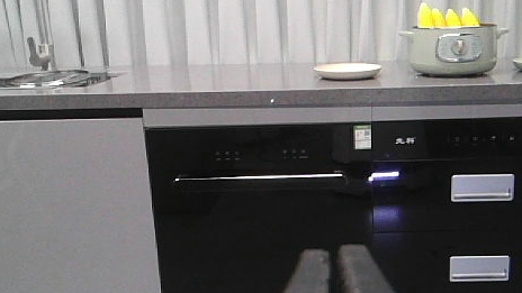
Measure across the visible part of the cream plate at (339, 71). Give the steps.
Real size ≈ 18.2 cm
Endpoints: (314, 71), (379, 71)
Size in pixels = 379 − 314 = 65 px
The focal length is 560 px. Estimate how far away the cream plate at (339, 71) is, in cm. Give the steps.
Distance = focal length × real size ÷ size in pixels = 560 × 18.2 ÷ 65 = 156.8 cm
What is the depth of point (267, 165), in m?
1.456
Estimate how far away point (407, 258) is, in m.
1.532
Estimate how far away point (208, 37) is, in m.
2.039
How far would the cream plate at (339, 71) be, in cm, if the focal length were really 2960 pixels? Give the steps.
Distance = focal length × real size ÷ size in pixels = 2960 × 18.2 ÷ 65 = 828.8 cm
